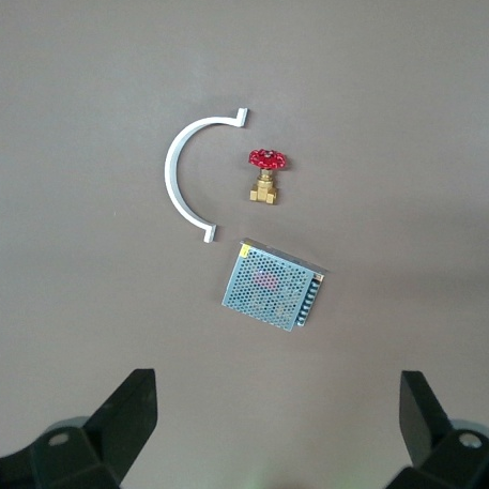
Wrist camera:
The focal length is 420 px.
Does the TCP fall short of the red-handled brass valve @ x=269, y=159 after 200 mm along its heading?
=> Yes.
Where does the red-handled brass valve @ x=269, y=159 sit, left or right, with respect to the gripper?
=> left
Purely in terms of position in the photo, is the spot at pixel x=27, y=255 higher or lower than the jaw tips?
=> Higher.
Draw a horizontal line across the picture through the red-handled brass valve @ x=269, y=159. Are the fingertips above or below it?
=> Below.
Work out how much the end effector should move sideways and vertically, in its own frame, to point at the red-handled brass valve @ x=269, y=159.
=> Left by 38 mm and up by 130 mm.
